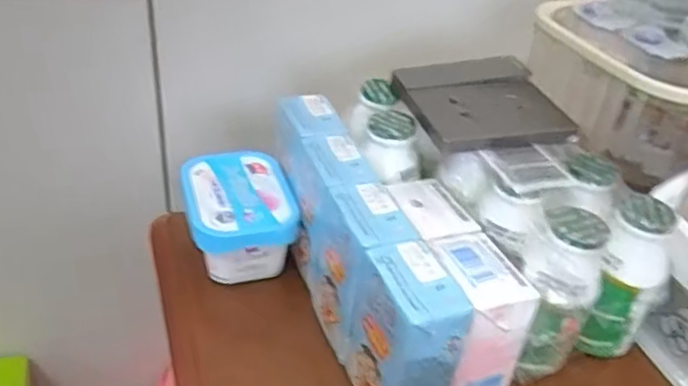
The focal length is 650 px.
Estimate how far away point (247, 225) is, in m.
0.384
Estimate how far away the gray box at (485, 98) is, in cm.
40.3
